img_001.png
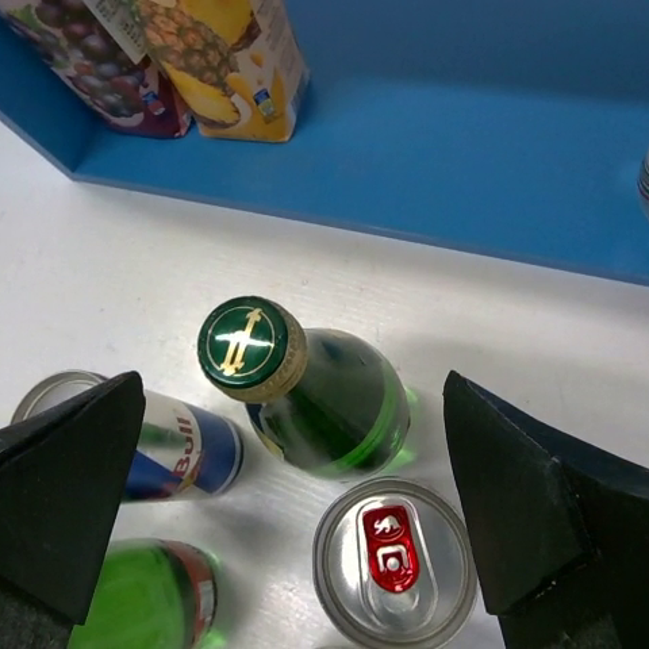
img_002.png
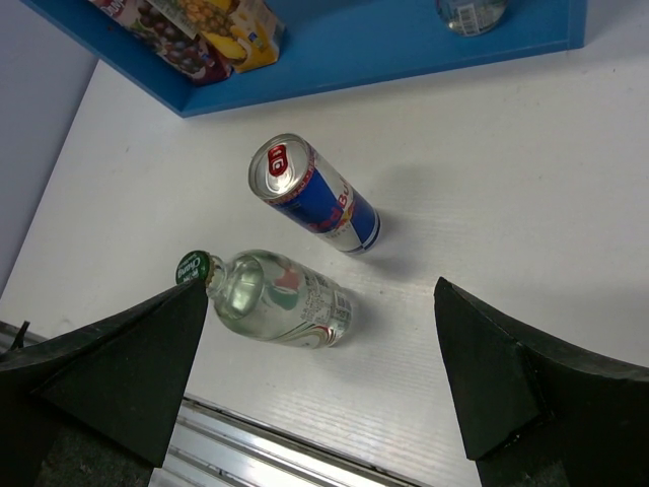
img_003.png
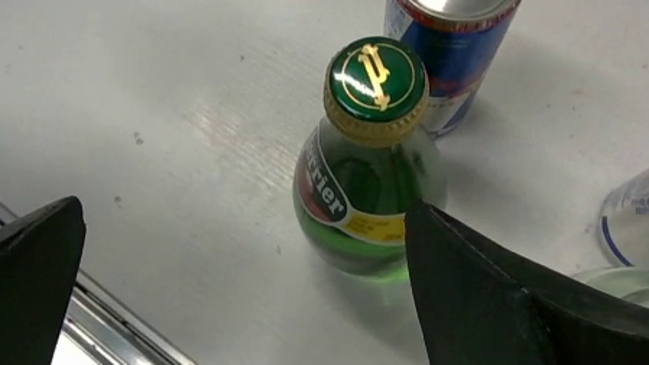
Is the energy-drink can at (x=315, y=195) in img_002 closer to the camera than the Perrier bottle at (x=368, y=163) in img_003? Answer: no
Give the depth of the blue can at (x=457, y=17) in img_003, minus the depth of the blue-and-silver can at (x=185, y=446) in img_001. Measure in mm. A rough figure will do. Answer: -38 mm
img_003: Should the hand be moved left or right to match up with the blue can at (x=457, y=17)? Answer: right
